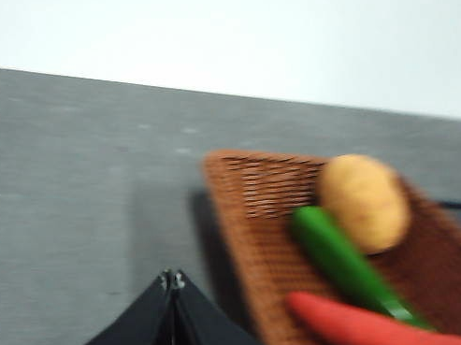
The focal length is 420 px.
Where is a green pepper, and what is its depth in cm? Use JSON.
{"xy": [332, 253], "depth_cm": 32.9}
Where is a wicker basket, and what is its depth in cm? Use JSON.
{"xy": [255, 186], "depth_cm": 40.2}
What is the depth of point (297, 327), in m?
0.289
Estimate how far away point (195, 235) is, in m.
0.379
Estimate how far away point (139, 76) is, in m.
0.743
